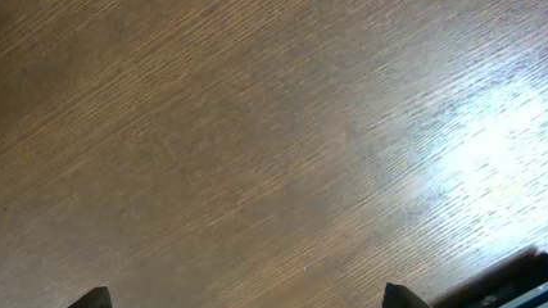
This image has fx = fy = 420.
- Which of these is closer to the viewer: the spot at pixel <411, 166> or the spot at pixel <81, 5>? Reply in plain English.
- The closer one is the spot at pixel <81, 5>.
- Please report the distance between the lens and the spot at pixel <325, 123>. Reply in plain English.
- Looks like 25.2 cm.
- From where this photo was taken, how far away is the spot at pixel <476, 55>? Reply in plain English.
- Estimated at 25.0 cm.
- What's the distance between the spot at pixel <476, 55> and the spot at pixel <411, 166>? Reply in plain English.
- Close to 7.3 cm.
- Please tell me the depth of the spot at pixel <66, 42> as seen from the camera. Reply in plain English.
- Estimated at 22.8 cm.
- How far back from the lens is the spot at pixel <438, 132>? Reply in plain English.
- 25.9 cm or so.
